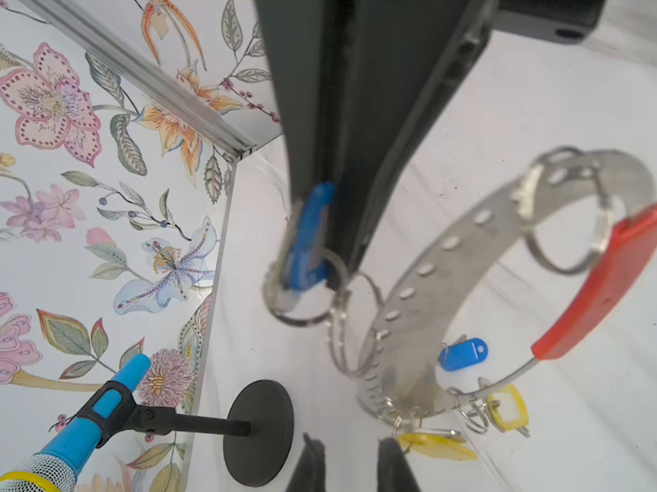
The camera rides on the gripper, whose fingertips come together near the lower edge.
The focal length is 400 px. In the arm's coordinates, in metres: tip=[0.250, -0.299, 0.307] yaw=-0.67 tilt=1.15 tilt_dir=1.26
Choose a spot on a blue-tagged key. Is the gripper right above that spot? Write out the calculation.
Blue-tagged key: pixel (462, 353)
Spot straight below the gripper: (593, 488)
Gap right in the picture ≈ -0.083 m
Gap up in the picture ≈ 0.108 m
Picture right, in the arm's axes = (cos(yaw), sin(yaw)) = (cos(-0.67), sin(-0.67)) = (0.784, -0.621)
Picture up, in the arm's axes = (-sin(yaw), cos(yaw)) = (0.621, 0.784)
Move = gap right × picture right + gap up × picture up = -0.083 × (0.784, -0.621) + 0.108 × (0.621, 0.784) = (0.002, 0.136) m
New position = tip + move = (0.250, -0.299) + (0.002, 0.136) = (0.252, -0.163) m
Distance to move = √(0.002² + 0.136²) = 0.136 m
Lined up (within 0.02 m)? 0.136 ≥ 0.02, so no
